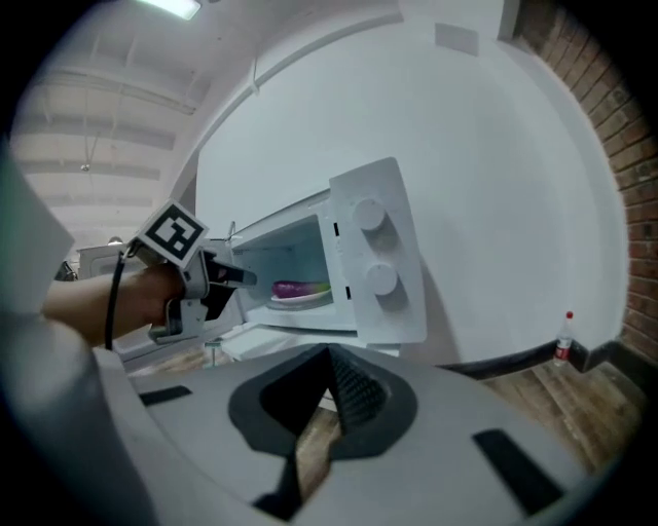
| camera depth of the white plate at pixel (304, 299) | 0.343 metres |
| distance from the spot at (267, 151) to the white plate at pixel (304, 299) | 0.872 metres |
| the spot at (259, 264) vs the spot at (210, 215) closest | the spot at (259, 264) |
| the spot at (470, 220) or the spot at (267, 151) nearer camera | the spot at (470, 220) |
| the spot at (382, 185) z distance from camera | 0.167 metres |
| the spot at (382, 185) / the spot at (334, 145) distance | 0.574 metres |
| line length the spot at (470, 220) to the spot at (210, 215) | 1.604 metres |
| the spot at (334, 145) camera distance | 0.566 metres |
